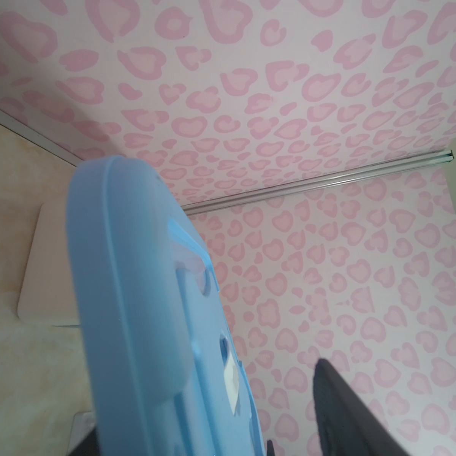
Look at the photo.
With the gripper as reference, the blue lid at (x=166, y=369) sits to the left.
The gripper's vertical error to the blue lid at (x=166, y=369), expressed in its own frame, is 3.9 centimetres up.
